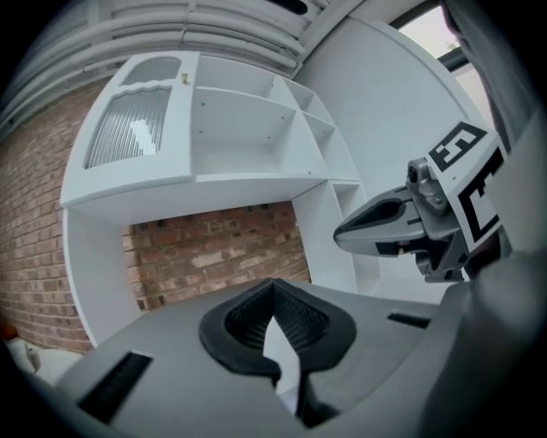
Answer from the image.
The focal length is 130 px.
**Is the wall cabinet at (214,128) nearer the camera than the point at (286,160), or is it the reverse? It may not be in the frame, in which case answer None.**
The wall cabinet at (214,128)

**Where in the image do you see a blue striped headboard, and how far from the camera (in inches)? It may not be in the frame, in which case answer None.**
None

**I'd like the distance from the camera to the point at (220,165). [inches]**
19.6 inches

